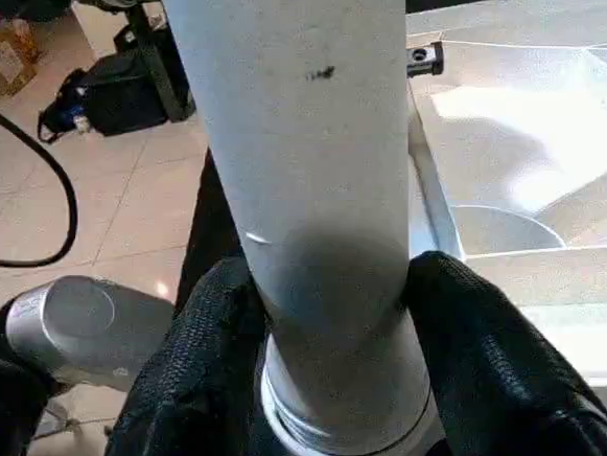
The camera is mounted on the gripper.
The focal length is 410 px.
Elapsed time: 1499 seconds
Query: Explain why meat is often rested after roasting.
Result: Resting lets the juices settle so that less runs out when the meat is cut.
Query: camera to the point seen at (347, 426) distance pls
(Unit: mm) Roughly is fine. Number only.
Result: 114
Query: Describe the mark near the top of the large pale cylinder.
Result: It is a small, dark smudge.
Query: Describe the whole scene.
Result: A large pale cylinder stands between two black, textured gripper fingers in the foreground. To the left are a shiny tiled floor, a black bag, a dark cable and a grey cylindrical part. On the right is a pale, brightly lit tray-like structure.
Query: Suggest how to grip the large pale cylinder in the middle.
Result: Squeeze evenly from both sides.
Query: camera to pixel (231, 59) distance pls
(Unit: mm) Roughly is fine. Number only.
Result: 70
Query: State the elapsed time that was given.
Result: The elapsed time is 1499 seconds.
